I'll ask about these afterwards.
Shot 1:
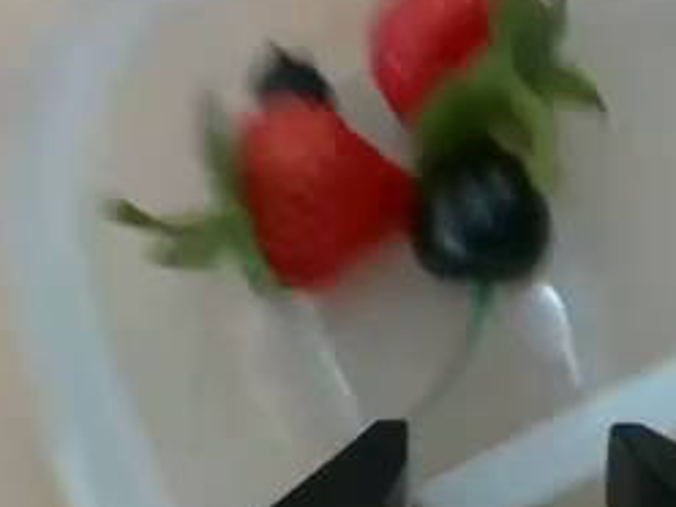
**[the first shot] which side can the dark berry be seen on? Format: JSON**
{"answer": "right"}

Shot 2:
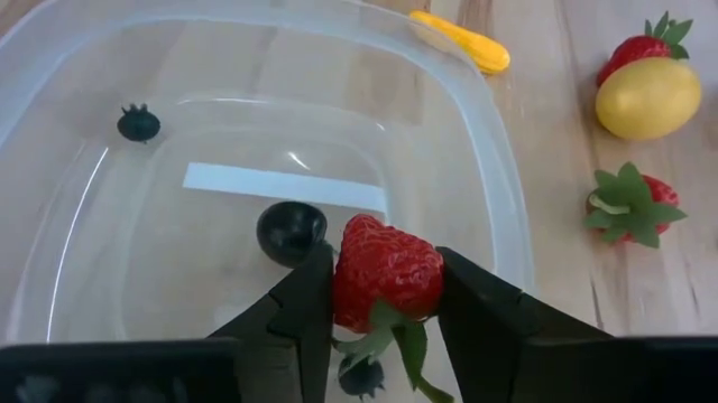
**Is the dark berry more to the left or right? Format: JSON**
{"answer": "left"}

